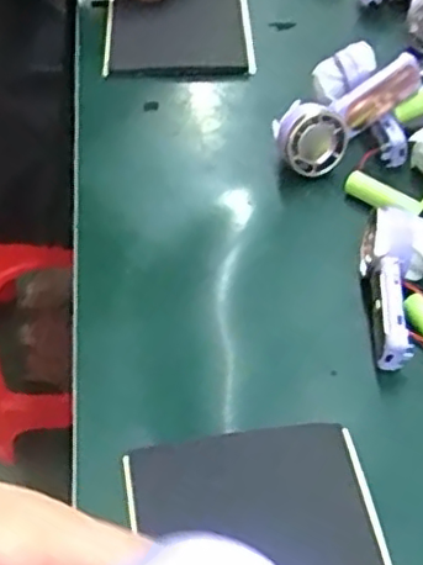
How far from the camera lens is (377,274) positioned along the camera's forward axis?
1.361 feet

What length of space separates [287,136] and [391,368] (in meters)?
0.182

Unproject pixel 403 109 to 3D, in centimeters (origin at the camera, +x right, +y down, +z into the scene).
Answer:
(12.1, -10.6, 50.7)

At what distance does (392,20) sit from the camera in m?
0.655

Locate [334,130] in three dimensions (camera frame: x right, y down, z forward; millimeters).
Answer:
(77, -93, 502)

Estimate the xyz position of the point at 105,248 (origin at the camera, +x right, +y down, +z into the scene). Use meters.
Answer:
(-0.062, -0.018, 0.454)

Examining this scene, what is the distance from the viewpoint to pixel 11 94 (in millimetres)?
810

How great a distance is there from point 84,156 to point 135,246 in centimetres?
10.4

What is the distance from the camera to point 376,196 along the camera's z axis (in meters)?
0.480

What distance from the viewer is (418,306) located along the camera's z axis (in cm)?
40.0

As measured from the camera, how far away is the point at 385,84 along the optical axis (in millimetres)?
517

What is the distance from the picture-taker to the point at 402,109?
508 mm

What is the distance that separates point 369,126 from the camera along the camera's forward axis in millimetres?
513

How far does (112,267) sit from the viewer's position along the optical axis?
1.456ft
